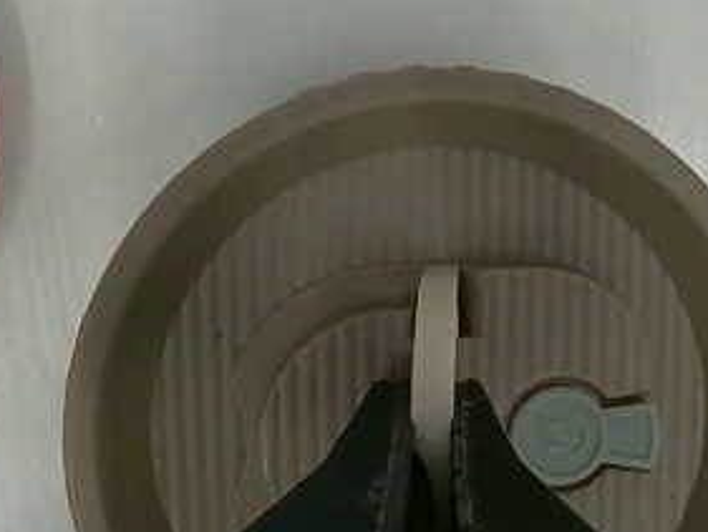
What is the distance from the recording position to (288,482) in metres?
0.15

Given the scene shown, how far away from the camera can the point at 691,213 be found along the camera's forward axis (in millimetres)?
146

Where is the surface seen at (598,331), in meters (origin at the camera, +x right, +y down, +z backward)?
(0.038, 0.010, -0.149)

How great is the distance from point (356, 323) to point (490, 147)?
3.3 centimetres

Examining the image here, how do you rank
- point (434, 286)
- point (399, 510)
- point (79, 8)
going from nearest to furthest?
point (399, 510) → point (434, 286) → point (79, 8)

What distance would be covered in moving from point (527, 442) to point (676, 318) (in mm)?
31

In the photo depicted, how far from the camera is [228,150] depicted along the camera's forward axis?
144 mm

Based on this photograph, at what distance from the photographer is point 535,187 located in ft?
0.49

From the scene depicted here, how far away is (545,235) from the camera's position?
15.0 centimetres

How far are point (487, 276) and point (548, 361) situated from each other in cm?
1.6

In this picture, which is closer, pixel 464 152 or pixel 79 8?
pixel 464 152

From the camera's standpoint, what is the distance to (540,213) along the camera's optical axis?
15.0cm

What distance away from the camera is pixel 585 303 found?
149mm

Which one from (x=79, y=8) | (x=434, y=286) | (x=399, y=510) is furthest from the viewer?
(x=79, y=8)

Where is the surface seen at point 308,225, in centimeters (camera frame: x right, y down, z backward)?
(-0.7, -0.6, -15.0)

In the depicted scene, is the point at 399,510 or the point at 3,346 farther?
the point at 3,346

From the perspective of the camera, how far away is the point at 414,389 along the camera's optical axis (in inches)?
5.12

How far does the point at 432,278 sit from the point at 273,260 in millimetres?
25

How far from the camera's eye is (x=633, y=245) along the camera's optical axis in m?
0.15

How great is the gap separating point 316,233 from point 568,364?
4.3 centimetres

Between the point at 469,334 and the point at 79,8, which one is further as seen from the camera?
the point at 79,8

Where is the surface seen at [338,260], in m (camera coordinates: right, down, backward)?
(-0.002, -0.001, -0.150)
